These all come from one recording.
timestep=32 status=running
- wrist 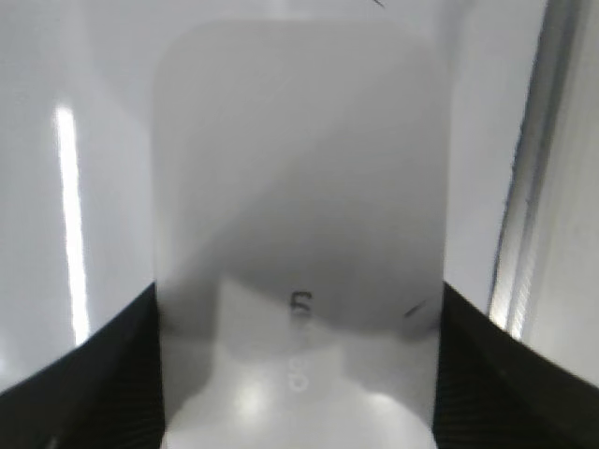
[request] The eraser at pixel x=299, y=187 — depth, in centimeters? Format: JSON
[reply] {"value_cm": 9.1}
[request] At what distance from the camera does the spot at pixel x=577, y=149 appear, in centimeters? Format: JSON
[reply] {"value_cm": 21.9}
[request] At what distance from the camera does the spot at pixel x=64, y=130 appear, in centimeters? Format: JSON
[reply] {"value_cm": 23.9}
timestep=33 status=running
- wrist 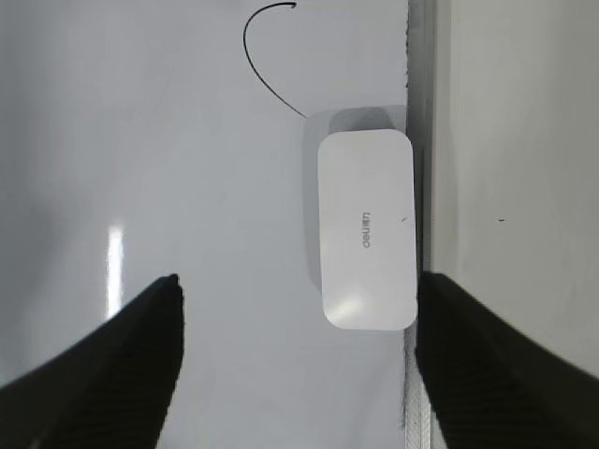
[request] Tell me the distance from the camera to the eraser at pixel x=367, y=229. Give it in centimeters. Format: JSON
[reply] {"value_cm": 31.7}
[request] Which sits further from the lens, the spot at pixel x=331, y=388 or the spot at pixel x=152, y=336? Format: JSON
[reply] {"value": "spot at pixel x=331, y=388"}
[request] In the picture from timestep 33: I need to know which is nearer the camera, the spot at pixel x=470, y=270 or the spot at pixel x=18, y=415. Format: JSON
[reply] {"value": "spot at pixel x=18, y=415"}
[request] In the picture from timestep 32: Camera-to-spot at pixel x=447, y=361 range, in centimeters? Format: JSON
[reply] {"value_cm": 9.4}
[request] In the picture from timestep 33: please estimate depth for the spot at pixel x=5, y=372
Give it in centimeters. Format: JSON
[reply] {"value_cm": 38.9}
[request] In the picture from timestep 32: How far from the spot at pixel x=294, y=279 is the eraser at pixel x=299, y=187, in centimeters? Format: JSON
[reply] {"value_cm": 1.9}
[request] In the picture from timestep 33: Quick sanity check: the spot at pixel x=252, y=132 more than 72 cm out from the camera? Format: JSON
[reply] {"value": false}
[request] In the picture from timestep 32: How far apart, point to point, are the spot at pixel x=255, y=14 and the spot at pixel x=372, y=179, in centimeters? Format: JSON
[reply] {"value_cm": 15.3}
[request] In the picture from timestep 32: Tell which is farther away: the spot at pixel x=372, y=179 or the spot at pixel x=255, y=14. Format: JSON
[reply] {"value": "spot at pixel x=255, y=14"}
